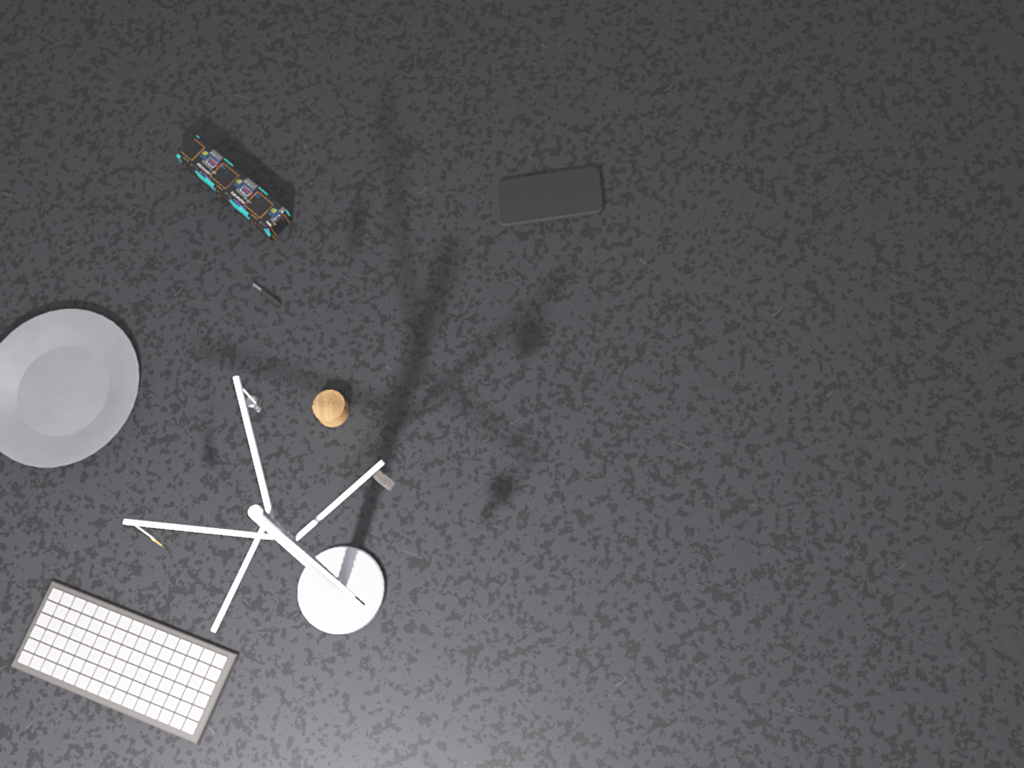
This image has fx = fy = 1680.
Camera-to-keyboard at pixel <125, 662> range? 2.32 m.
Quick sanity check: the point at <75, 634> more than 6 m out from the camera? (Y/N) N.
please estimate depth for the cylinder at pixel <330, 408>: 2.38 m.
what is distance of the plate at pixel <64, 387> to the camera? 2.49 m.
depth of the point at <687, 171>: 2.45 m.
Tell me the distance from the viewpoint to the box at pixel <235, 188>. 2.52 m.
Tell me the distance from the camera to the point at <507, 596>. 2.28 m.
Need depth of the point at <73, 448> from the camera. 2.44 m.
